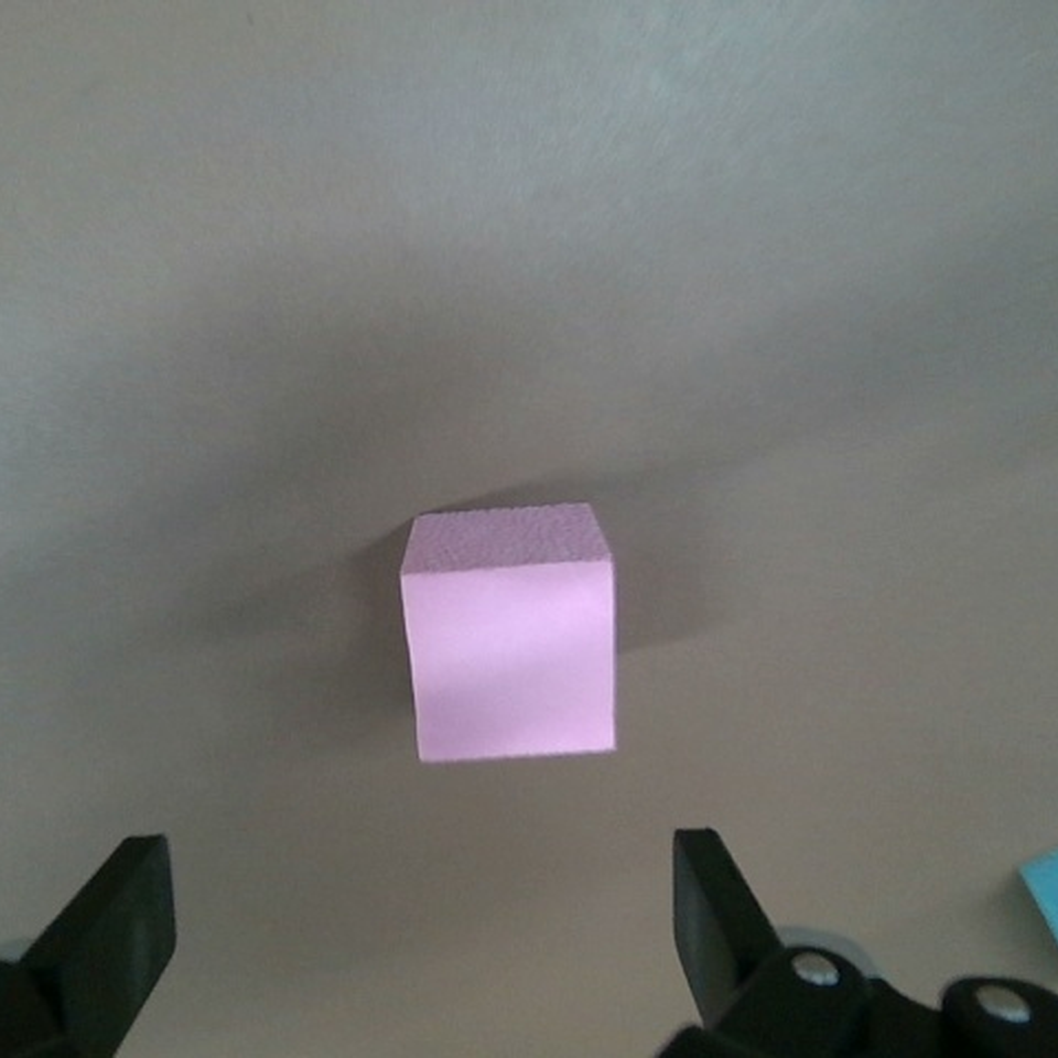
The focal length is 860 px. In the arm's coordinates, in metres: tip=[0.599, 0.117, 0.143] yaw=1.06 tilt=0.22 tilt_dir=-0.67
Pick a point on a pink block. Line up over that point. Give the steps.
Pink block: at (508, 589)
Spot straight below the gripper: (449, 649)
Error right in the picture ≈ 0.017 m
Error up in the picture ≈ 0.017 m
Picture right, in the arm's axes = (cos(yaw), sin(yaw)) = (cos(1.06), sin(1.06)) = (0.489, 0.872)
Picture up, in the arm's axes = (-sin(yaw), cos(yaw)) = (-0.872, 0.489)
Move = error right × picture right + error up × picture up = 0.017 × (0.489, 0.872) + 0.017 × (-0.872, 0.489) = (-0.007, 0.023) m
New position = tip + move = (0.599, 0.117) + (-0.007, 0.023) = (0.592, 0.140) m
Distance to move = √((-0.007)² + 0.023²) = 0.024 m
Lined up already (within 0.02 m)? 0.024 ≥ 0.02, so no
